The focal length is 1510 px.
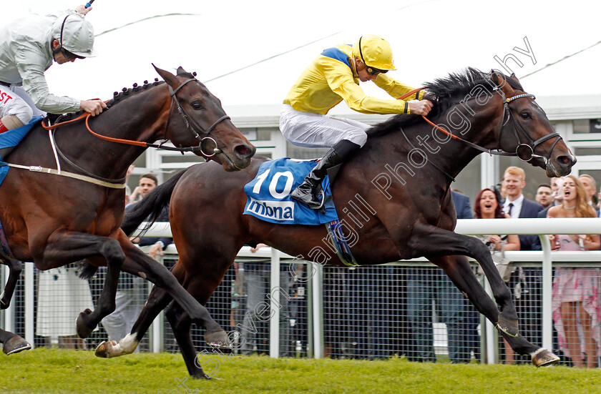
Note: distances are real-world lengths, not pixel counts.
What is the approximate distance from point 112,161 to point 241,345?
3797mm

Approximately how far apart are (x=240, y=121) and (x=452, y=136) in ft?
24.8

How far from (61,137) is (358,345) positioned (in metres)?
3.82

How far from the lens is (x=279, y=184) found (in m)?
10.1

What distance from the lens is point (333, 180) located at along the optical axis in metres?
9.98

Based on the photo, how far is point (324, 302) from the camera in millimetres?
12367

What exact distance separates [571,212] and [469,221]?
138 centimetres

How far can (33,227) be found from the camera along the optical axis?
8.95 meters

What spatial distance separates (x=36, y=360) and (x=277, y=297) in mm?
2030

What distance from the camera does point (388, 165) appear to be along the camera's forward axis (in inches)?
385

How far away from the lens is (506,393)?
9586 millimetres

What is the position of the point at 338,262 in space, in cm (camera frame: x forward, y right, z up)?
(1025, 26, -45)

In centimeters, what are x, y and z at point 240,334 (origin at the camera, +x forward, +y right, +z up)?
(1261, -50, -115)

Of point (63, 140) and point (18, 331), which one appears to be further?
point (18, 331)

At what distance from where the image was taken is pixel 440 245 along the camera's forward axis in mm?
9094

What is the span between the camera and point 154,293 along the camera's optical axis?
1072 centimetres

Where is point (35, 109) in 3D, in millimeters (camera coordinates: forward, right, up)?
(9859, -1728, 574)

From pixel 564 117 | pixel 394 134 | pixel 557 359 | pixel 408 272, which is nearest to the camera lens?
pixel 557 359

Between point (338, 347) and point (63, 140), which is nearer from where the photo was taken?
point (63, 140)

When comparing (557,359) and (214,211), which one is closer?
(557,359)

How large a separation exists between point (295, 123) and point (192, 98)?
1.76 metres

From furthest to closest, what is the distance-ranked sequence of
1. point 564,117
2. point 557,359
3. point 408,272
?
1. point 564,117
2. point 408,272
3. point 557,359

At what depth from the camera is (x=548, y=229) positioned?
35.5 ft
